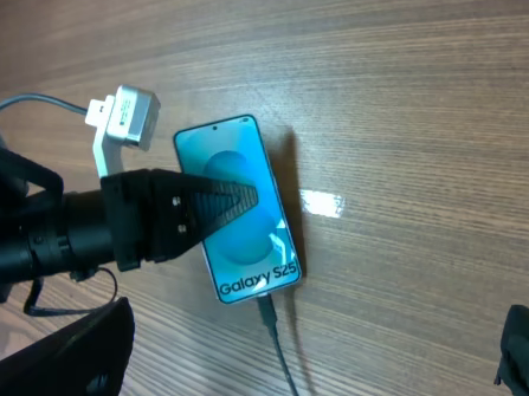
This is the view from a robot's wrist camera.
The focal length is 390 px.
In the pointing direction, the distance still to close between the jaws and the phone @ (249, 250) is 18.0 cm.
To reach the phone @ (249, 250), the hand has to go left.
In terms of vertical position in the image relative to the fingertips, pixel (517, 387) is further down.
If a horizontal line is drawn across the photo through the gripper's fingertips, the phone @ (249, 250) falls above it.
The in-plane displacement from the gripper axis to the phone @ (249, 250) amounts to 5.5 cm left and 10.2 cm down.
